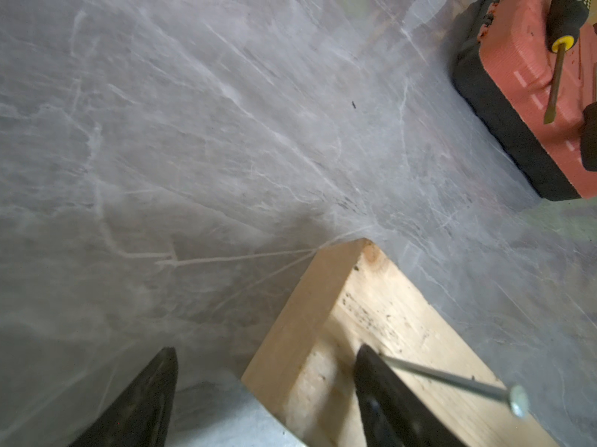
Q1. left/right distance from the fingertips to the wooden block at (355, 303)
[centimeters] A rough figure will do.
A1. 4 cm right, roughly.

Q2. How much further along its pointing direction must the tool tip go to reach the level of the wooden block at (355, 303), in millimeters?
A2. It's 16 mm.

